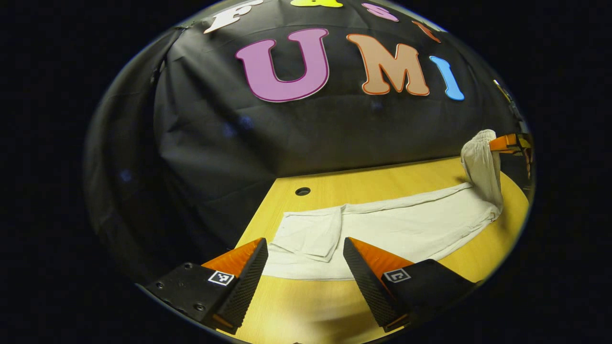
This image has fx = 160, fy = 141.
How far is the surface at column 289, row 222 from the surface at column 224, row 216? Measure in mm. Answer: I get 431 millimeters.
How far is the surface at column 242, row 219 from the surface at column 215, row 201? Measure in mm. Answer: I get 165 millimeters.
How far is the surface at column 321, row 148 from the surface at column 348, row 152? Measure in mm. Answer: I get 105 millimeters.
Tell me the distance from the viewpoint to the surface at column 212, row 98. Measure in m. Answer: Close to 0.410 meters.
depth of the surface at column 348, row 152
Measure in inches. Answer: 21.7 inches or so.
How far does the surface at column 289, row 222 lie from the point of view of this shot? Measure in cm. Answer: Close to 38.8 centimeters.
